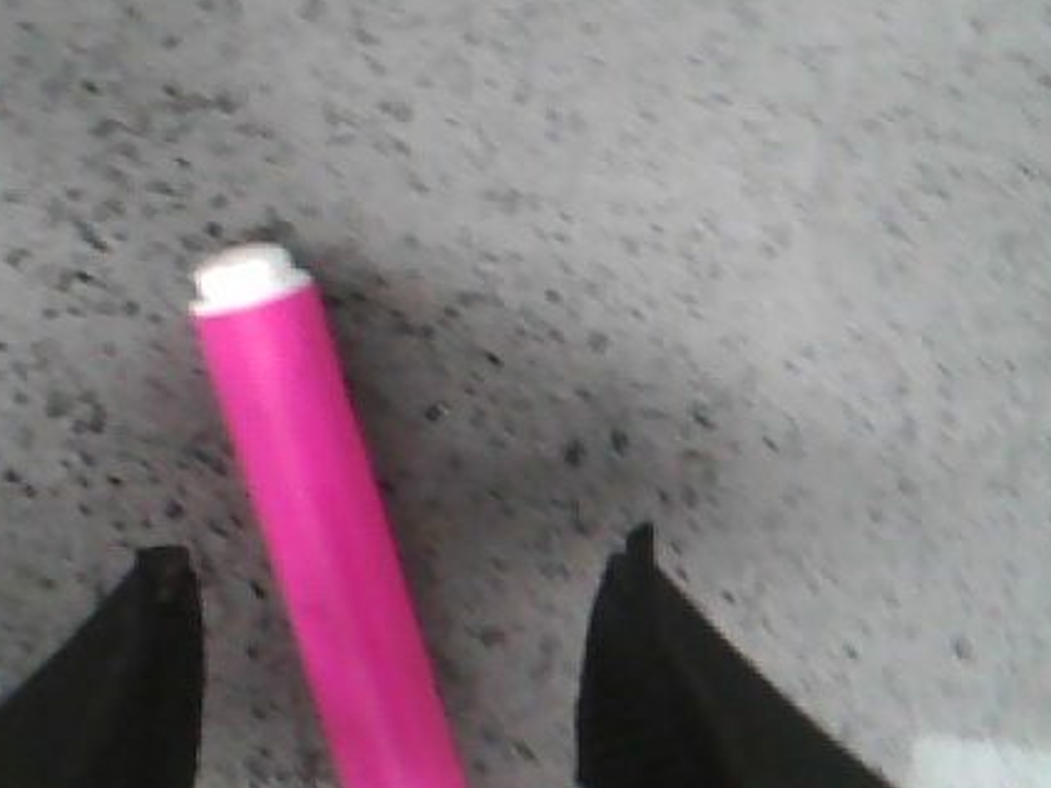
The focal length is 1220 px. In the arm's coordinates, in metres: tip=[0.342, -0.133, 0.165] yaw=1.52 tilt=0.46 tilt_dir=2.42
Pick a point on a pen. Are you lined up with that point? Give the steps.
Pen: pixel (329, 563)
Where the gripper would land: (304, 553)
Gap right in the picture ≈ 0.004 m
Gap up in the picture ≈ -0.001 m
Picture right, in the arm's axes = (cos(yaw), sin(yaw)) = (cos(1.52), sin(1.52)) = (0.051, 0.999)
Picture up, in the arm's axes = (-sin(yaw), cos(yaw)) = (-0.999, 0.051)
Move = gap right × picture right + gap up × picture up = 0.004 × (0.051, 0.999) + (-0.001) × (-0.999, 0.051) = (0.001, 0.004) m
Target = tip + move = (0.342, -0.133) + (0.001, 0.004) = (0.343, -0.129) m
Length of the move = √(0.001² + 0.004²) = 0.004 m
Lined up (within 0.02 m)? 0.004 < 0.02, so yes
